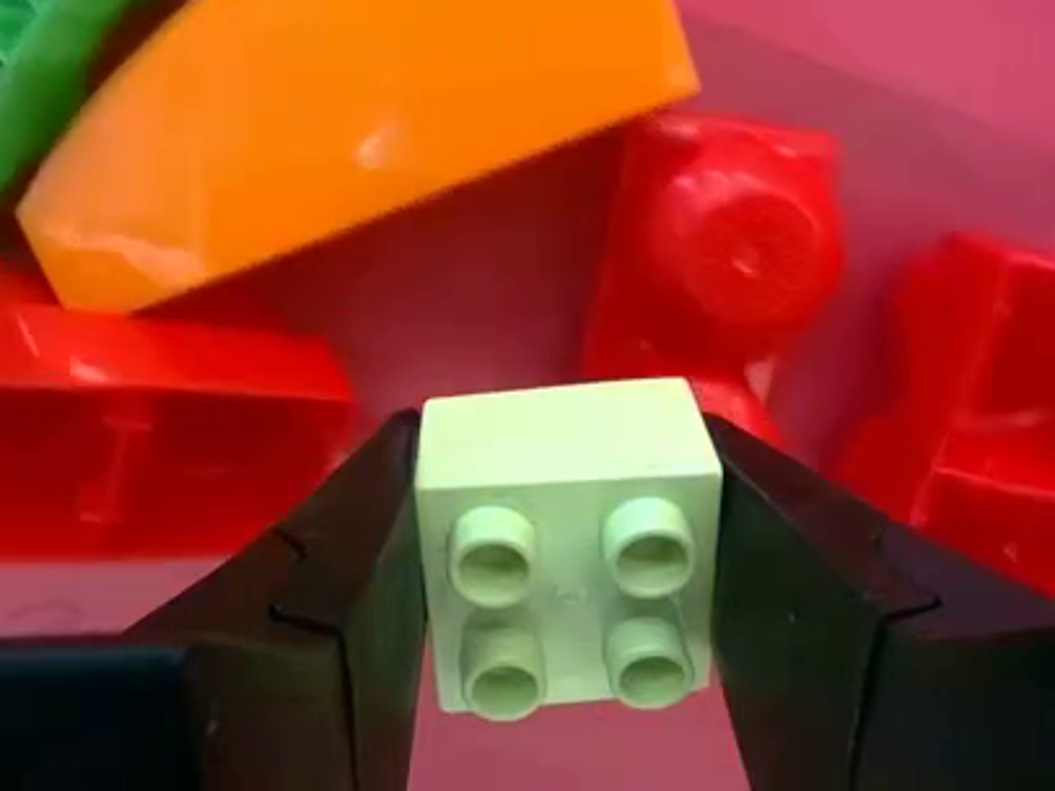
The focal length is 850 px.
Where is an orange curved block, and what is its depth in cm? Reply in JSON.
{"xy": [447, 29], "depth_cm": 10.9}
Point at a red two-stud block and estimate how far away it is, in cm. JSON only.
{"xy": [60, 436], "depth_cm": 10.9}
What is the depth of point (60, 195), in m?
0.119
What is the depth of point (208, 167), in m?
0.115
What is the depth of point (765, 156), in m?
0.119
